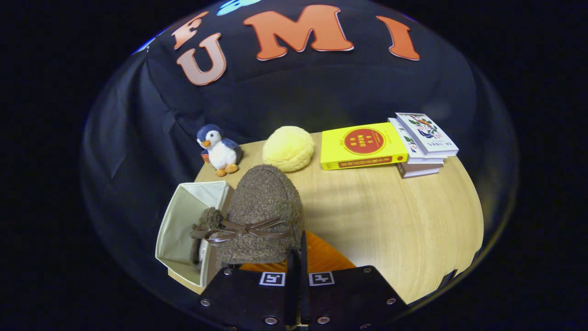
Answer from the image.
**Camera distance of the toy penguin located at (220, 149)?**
It's 51 centimetres away.

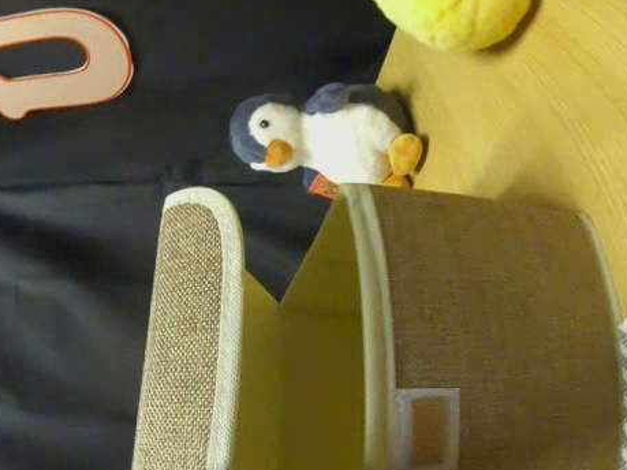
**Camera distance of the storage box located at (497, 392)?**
It's 17 centimetres away.

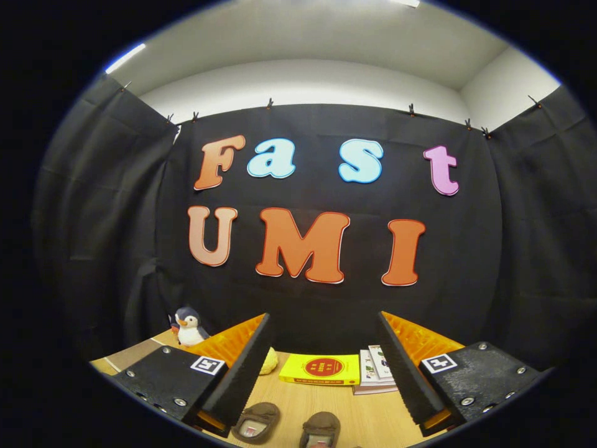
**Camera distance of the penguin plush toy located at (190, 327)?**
It's 62 centimetres away.

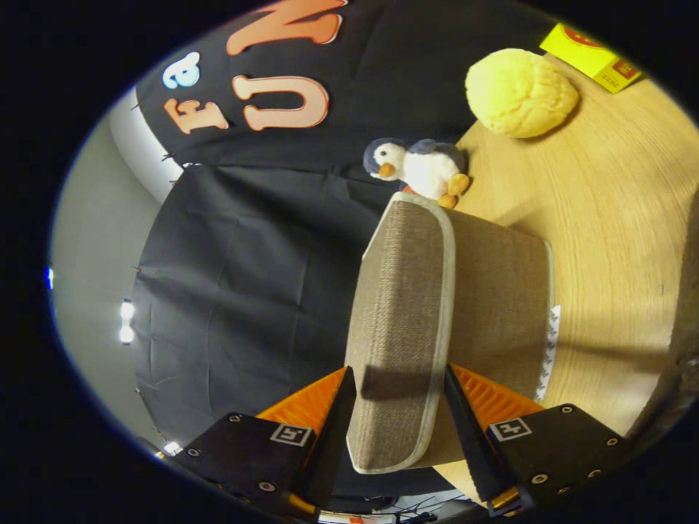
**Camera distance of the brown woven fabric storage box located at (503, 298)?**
It's 17 centimetres away.

